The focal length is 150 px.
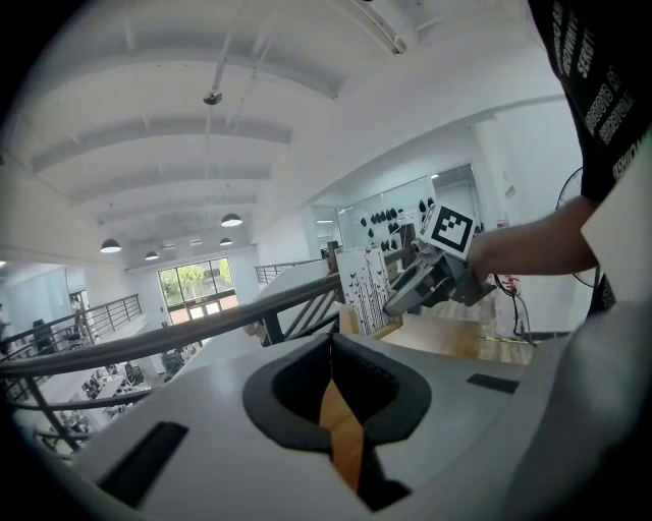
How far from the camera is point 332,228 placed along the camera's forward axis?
4.50 meters

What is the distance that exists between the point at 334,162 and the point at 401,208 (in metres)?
2.04

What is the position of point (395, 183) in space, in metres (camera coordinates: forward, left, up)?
(3.218, -1.585, 1.790)

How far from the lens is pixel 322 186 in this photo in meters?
2.49

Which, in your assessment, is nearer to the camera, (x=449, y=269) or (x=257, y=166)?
(x=449, y=269)

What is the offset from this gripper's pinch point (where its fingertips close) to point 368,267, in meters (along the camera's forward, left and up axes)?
(0.123, -0.054, 0.042)

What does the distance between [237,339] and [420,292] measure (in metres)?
2.20

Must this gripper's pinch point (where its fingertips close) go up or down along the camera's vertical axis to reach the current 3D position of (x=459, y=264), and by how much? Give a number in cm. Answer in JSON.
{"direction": "up", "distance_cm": 4.8}

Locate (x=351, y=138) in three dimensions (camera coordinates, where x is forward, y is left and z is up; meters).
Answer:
(1.815, -0.336, 1.698)

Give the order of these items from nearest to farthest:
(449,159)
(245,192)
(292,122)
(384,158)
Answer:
1. (384,158)
2. (449,159)
3. (292,122)
4. (245,192)

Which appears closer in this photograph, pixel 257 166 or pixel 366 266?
pixel 366 266

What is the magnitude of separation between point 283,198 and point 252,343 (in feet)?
10.26

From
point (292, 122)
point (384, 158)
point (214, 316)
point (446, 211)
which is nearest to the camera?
point (446, 211)

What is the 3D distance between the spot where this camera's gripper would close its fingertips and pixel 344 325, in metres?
0.12

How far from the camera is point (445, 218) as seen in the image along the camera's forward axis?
17.6 centimetres

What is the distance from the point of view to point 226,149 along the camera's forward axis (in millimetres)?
2500

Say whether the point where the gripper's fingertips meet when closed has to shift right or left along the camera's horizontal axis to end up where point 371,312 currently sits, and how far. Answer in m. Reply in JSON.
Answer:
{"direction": "right", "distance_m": 0.058}

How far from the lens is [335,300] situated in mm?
2723

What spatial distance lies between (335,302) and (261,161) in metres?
3.81

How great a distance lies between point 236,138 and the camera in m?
2.34

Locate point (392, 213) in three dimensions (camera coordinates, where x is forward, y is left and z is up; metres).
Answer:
(3.549, -1.598, 1.158)

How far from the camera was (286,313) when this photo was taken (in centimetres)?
212.5

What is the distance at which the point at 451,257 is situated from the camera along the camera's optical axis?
0.576 ft

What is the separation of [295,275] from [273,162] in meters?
3.20

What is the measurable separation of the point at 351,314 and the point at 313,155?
2.99m

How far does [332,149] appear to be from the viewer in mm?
2103

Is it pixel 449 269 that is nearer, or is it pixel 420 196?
pixel 449 269
